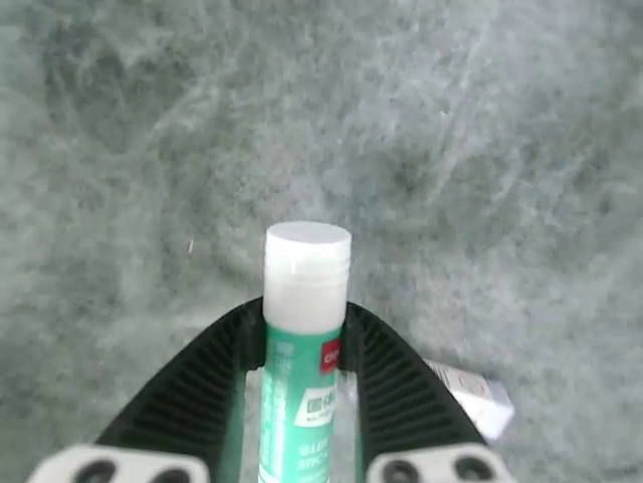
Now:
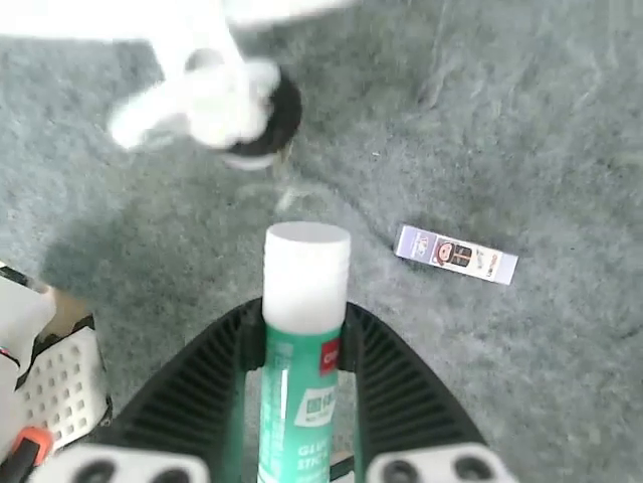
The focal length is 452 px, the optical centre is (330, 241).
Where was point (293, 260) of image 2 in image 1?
moved
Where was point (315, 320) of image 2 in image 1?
moved
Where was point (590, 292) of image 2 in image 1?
[593, 444]
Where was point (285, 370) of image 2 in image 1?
moved
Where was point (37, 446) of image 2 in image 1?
out of view
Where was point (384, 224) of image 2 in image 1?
hidden
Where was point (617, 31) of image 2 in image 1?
out of view
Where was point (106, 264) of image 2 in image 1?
out of view
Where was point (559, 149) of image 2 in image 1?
[600, 282]
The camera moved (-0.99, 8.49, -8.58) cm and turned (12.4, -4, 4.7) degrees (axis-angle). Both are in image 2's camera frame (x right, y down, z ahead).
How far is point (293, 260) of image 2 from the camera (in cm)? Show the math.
Match in image 1: it moved, so can't triangulate
Estimated depth ≈ 11.4 cm
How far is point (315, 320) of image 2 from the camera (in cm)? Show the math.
Match in image 1: it moved, so can't triangulate
Estimated depth ≈ 11.8 cm
